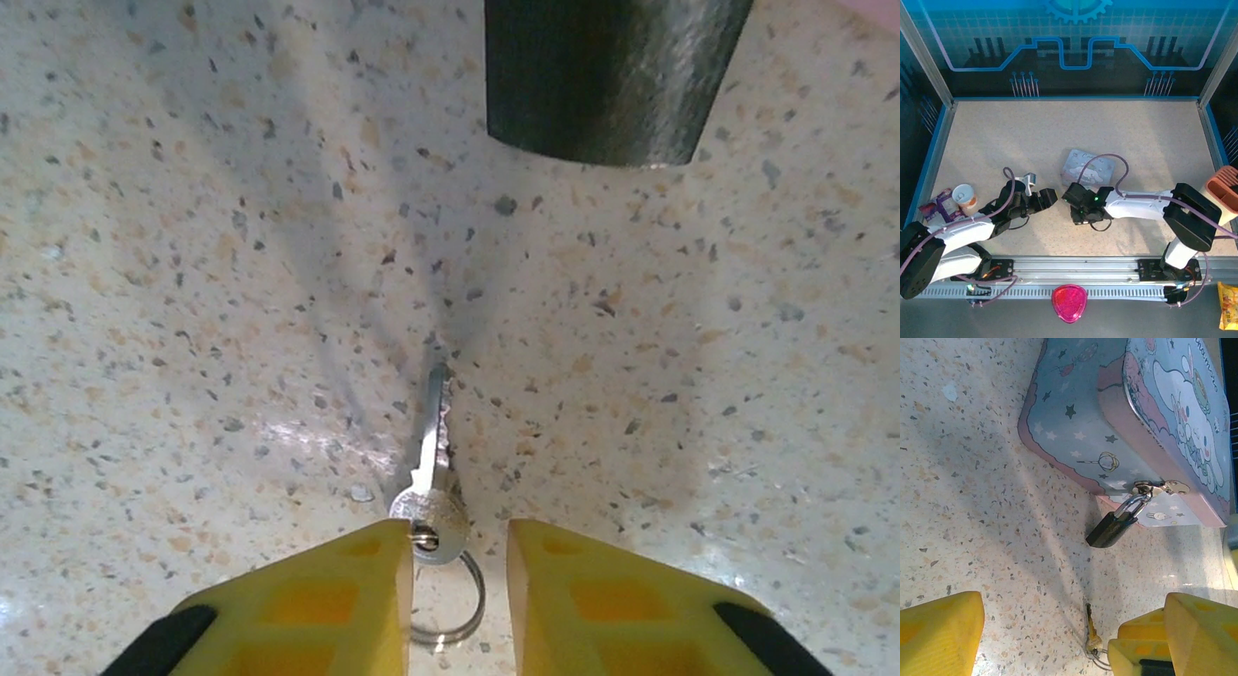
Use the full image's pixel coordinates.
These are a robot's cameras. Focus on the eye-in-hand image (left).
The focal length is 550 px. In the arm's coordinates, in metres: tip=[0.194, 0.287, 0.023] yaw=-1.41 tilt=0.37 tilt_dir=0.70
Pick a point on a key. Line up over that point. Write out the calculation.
Key: at (426, 472)
Spot straight below the gripper: (473, 514)
Error right in the picture ~ -0.009 m
Error up in the picture ~ 0.008 m
Picture right, in the arm's axes = (cos(yaw), sin(yaw)) = (cos(-1.41), sin(-1.41)) = (0.160, -0.987)
Picture up, in the arm's axes = (-sin(yaw), cos(yaw)) = (0.987, 0.160)
Move = error right * picture right + error up * picture up = -0.009 * (0.160, -0.987) + 0.008 * (0.987, 0.160) = (0.006, 0.010) m
Target = tip + move = (0.194, 0.287) + (0.006, 0.010) = (0.200, 0.297) m
Length of the move = sqrt(0.006**2 + 0.010**2) = 0.012 m
Already lined up (within 0.02 m)? 0.012 < 0.02, so yes
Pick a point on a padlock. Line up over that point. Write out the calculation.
Padlock: at (613, 77)
Spot straight below the gripper: (473, 514)
Error right in the picture ~ 0.023 m
Error up in the picture ~ 0.071 m
Picture right, in the arm's axes = (cos(yaw), sin(yaw)) = (cos(-1.41), sin(-1.41)) = (0.160, -0.987)
Picture up, in the arm's axes = (-sin(yaw), cos(yaw)) = (0.987, 0.160)
Move = error right * picture right + error up * picture up = 0.023 * (0.160, -0.987) + 0.071 * (0.987, 0.160) = (0.074, -0.011) m
Target = tip + move = (0.194, 0.287) + (0.074, -0.011) = (0.268, 0.276) m
Length of the move = sqrt(0.074**2 + (-0.011)**2) = 0.075 m
Already lined up (within 0.02 m)? 0.075 >= 0.02, so no
